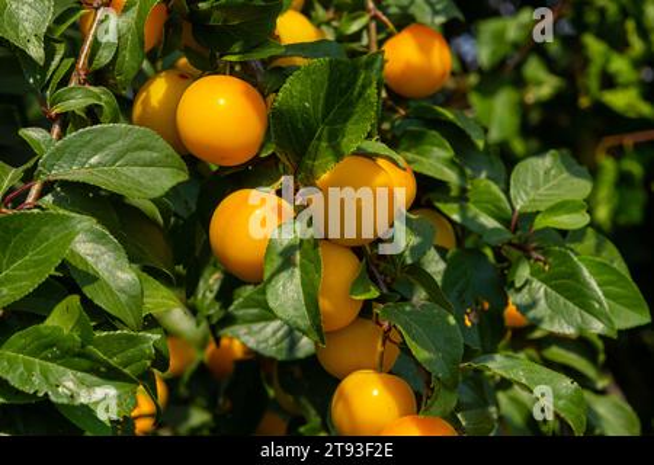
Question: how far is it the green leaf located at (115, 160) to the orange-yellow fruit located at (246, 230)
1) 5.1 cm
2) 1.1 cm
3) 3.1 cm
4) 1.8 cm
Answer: 1

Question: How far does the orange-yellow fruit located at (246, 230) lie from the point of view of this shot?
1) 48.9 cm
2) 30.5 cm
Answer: 1

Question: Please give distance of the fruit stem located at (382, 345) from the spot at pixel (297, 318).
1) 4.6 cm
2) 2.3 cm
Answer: 1

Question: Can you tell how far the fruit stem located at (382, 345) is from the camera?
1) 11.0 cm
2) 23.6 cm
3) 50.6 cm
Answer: 3

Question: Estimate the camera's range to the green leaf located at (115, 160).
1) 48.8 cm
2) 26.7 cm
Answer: 1

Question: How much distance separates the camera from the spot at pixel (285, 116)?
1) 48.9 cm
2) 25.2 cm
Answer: 1

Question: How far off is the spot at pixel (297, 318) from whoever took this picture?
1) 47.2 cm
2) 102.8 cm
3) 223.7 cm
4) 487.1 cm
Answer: 1

